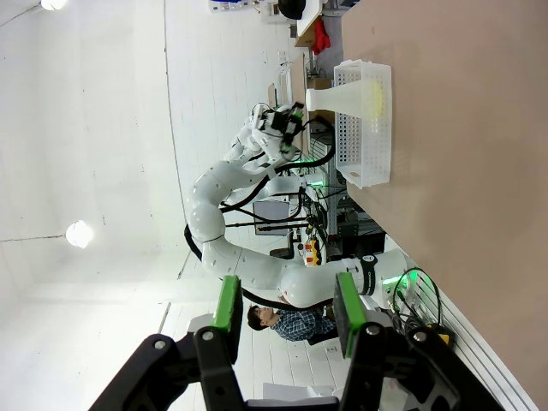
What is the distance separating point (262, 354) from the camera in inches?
111.90

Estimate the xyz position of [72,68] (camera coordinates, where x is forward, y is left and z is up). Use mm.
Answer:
(3748, 3155, 2202)

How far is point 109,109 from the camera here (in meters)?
4.067

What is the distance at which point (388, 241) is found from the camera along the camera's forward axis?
101.0cm

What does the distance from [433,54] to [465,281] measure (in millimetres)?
378

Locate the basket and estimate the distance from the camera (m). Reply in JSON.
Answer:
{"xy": [370, 163], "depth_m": 0.675}

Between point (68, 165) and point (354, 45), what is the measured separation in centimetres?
501.1

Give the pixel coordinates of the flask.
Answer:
(342, 93)

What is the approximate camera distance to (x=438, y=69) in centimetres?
42.9

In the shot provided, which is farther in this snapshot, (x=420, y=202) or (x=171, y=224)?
(x=171, y=224)

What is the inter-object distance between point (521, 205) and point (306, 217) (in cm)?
205.2

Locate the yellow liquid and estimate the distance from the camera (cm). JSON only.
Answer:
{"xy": [376, 96], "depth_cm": 61.2}

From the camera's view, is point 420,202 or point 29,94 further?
point 29,94

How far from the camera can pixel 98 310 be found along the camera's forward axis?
3.376m

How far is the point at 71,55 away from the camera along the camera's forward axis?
12.054ft

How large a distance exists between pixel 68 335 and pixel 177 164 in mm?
2834

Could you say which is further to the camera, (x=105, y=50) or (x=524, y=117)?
(x=105, y=50)

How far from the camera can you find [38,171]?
4084mm

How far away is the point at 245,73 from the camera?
13.438ft

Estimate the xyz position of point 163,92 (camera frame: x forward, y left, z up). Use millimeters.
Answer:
(4074, 1602, 1682)
